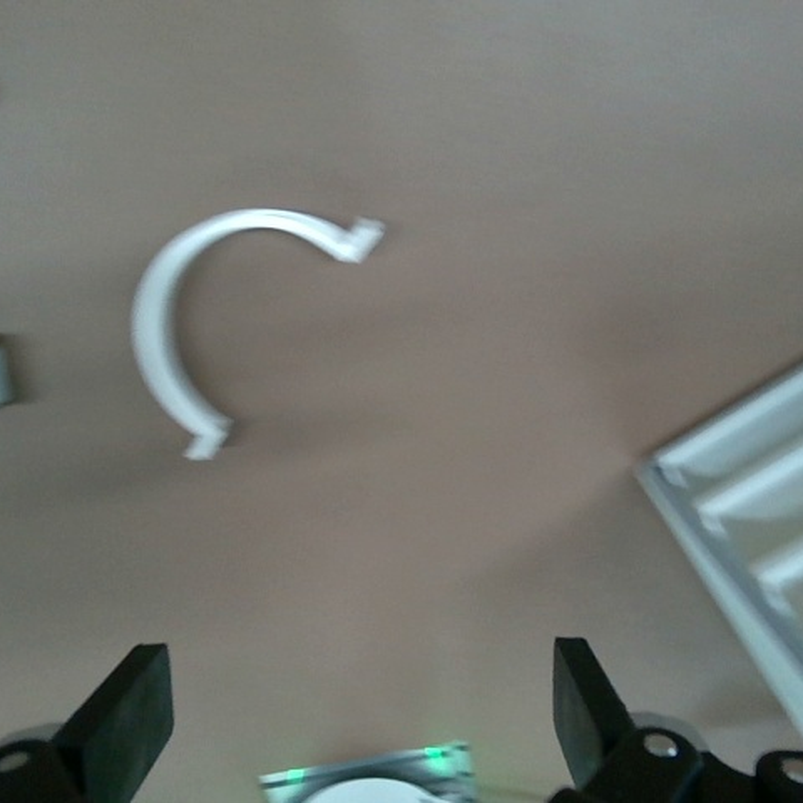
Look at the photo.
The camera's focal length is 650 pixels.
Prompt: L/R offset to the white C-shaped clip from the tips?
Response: Left: 14.4 cm.

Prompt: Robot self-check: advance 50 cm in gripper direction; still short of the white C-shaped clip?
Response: No.

